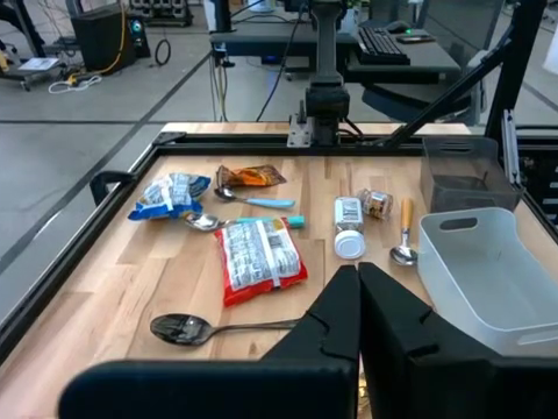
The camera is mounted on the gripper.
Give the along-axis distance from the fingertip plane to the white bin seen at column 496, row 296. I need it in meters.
0.328 m

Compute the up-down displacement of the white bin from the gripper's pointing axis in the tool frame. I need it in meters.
Down 0.214 m

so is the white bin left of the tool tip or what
No

